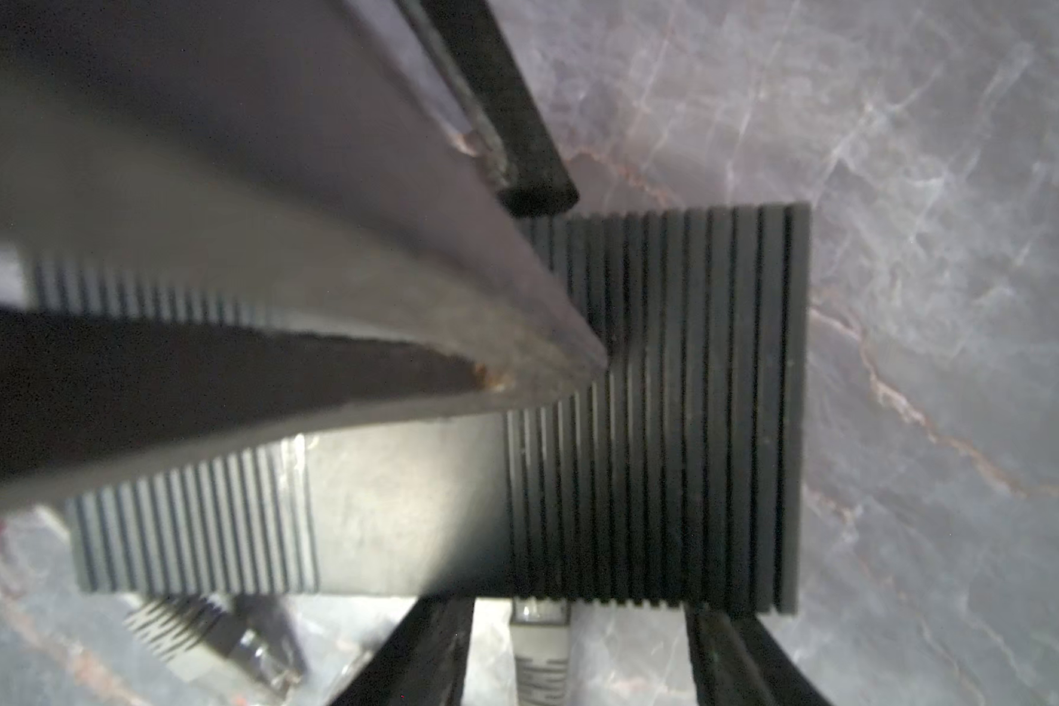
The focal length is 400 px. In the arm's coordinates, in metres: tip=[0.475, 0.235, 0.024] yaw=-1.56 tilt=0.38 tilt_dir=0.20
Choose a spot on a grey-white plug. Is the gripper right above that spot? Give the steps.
Grey-white plug: at (540, 652)
Spot straight below the gripper: (572, 575)
Gap right in the image ≈ -0.006 m
Gap up in the image ≈ -0.009 m
Image right, in the arm's axes = (cos(yaw), sin(yaw)) = (cos(-1.56), sin(-1.56)) = (0.011, -1.000)
Image up, in the arm's axes = (-sin(yaw), cos(yaw)) = (1.000, 0.011)
Move = gap right · image right + gap up · image up = -0.006 · (0.011, -1.000) + (-0.009) · (1.000, 0.011) = (-0.009, 0.006) m
New position = tip + move = (0.475, 0.235) + (-0.009, 0.006) = (0.466, 0.241) m
Length of the move = √((-0.009)² + 0.006²) = 0.011 m
Lined up (within 0.02 m)? 0.011 < 0.02, so yes
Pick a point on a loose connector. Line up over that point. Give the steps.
Loose connector: at (208, 640)
Spot straight below the gripper: (572, 575)
Gap right in the image ≈ -0.097 m
Gap up in the image ≈ -0.024 m
Image right, in the arm's axes = (cos(yaw), sin(yaw)) = (cos(-1.56), sin(-1.56)) = (0.011, -1.000)
Image up, in the arm's axes = (-sin(yaw), cos(yaw)) = (1.000, 0.011)
Move = gap right · image right + gap up · image up = -0.097 · (0.011, -1.000) + (-0.024) · (1.000, 0.011) = (-0.025, 0.097) m
New position = tip + move = (0.475, 0.235) + (-0.025, 0.097) = (0.450, 0.332) m
Length of the move = √((-0.025)² + 0.097²) = 0.100 m
Lined up already (within 0.02 m)? 0.100 ≥ 0.02, so no
